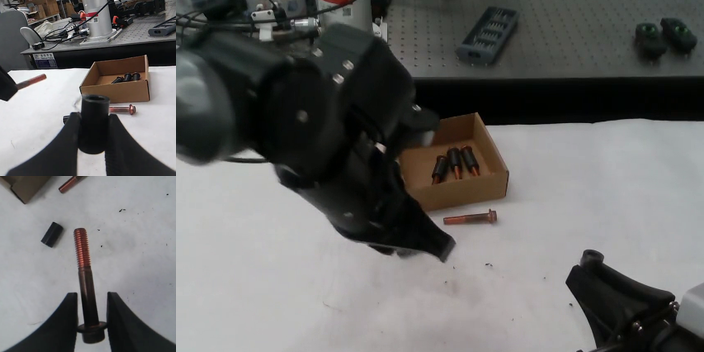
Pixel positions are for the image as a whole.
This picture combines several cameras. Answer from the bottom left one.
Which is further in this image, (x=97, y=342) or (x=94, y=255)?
(x=94, y=255)

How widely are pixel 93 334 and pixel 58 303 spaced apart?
6.18 inches

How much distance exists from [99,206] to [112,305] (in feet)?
0.63

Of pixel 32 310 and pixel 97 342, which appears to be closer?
pixel 97 342

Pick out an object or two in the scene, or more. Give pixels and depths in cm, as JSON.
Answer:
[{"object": "bolt", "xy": [83, 256], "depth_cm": 11.8}, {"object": "spare sleeve", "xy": [52, 234], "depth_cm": 24.2}, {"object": "white cloth", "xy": [155, 249], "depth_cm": 25.7}]

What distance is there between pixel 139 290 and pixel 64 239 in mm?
128

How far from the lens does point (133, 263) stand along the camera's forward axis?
0.26 m

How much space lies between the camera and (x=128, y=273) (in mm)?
255

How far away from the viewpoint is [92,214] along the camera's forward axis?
258mm

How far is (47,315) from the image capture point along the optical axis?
0.25 m

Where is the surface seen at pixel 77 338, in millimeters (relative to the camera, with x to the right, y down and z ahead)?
(-14, 101, 252)

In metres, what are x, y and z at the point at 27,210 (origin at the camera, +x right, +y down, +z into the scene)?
(-0.085, -0.076, 0.257)

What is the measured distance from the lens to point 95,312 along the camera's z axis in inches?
4.48

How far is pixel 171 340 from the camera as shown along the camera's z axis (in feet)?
0.83

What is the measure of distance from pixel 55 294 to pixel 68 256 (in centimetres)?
5.6

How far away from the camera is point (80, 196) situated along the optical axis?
258 mm

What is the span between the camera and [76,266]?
255 mm
